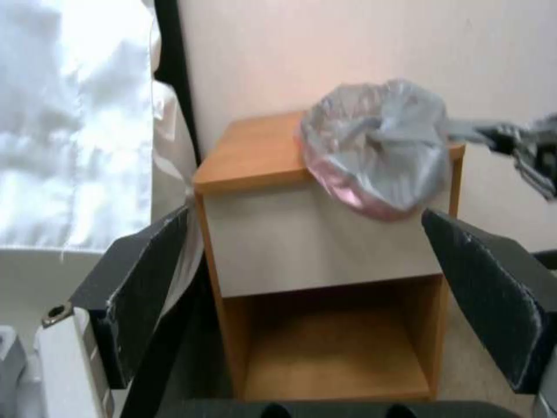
Measure the straight-line distance from the table at 256,156 to the spot at 242,212. A rough figure will do. Answer in a sentence.

I'd say 78 millimeters.

What's the camera depth reading for the table at 256,156? A rough figure will do. Answer in a sentence.

Its depth is about 461 millimeters.

Which is nearer to us in this shot, the spot at 242,212 or the spot at 395,318? Tell me briefly.

The spot at 242,212, I think.

